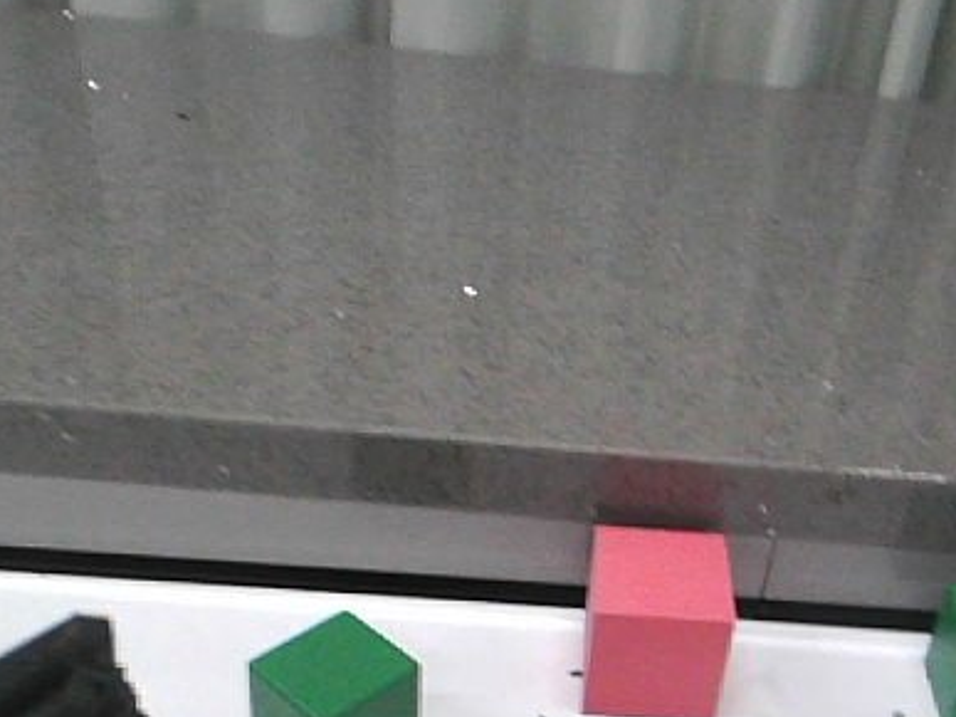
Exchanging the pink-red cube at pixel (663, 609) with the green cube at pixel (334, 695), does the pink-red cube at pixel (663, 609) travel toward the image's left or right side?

Left.

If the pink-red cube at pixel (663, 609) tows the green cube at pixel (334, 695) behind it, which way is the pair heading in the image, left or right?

Right.

